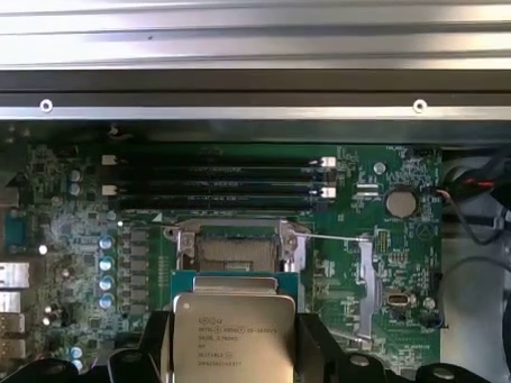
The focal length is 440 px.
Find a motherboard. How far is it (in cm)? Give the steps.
Location: (105, 220)
Edge pixels: (4, 251), (440, 262)
Apparent span = √((440 − 4)² + (262 − 251)²) = 436 px
Actual span ≈ 30.4 cm
Depth = focal length × actual span / apparent span = 440 × 30.4 / 436 = 30.7 cm
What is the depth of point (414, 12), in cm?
32.6
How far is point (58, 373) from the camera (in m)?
0.098
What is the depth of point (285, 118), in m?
0.161
